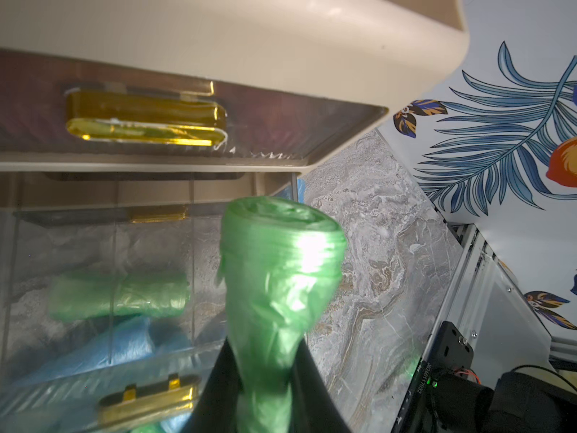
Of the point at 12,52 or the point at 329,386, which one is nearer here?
the point at 12,52

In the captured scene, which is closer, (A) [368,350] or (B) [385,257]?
(A) [368,350]

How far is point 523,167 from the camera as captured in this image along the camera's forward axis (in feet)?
1.379

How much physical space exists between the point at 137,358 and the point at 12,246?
0.484 ft

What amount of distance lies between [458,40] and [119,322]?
280 mm

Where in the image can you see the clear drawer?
(38,262)

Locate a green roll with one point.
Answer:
(281,281)

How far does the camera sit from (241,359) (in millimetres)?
76

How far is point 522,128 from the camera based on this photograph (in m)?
0.390

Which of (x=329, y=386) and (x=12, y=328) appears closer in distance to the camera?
(x=12, y=328)

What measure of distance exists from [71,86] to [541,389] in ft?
1.505

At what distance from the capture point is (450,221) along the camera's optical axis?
0.570m

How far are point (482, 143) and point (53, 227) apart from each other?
60.4 cm

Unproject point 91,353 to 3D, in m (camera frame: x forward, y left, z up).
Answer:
(0.186, 0.160, -0.104)

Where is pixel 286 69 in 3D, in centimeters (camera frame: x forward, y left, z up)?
(7.0, 0.1, 4.0)

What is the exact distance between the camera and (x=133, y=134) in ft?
0.256

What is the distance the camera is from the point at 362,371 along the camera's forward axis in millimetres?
344

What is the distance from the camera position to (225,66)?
63 millimetres

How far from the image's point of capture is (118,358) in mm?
191
